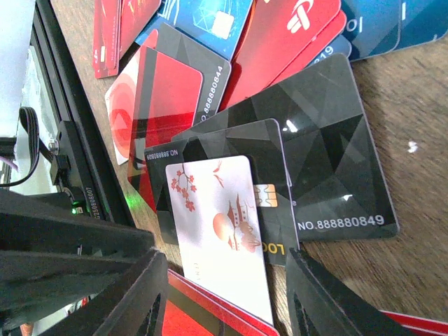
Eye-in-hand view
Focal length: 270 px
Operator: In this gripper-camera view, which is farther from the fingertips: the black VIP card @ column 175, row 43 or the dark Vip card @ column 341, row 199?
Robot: the black VIP card
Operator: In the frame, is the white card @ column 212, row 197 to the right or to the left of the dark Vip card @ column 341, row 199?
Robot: left
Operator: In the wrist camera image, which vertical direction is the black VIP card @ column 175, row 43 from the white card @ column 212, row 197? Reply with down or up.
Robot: up
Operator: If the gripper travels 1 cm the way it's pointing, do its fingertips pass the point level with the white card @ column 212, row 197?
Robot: no
